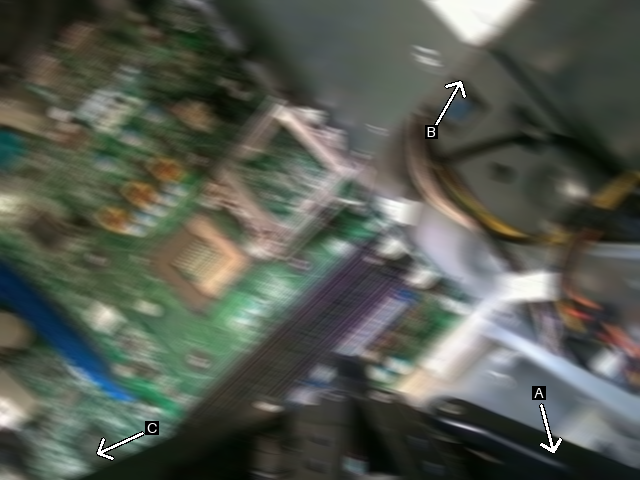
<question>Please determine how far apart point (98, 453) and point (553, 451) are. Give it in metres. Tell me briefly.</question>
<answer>About 0.22 m, straight-line.</answer>
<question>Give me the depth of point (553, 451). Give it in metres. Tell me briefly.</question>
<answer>Somewhere near 0.08 m.</answer>
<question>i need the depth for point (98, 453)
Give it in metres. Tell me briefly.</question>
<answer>0.21 m, roughly.</answer>
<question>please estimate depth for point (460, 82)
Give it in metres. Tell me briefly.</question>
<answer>Maybe 0.22 m.</answer>
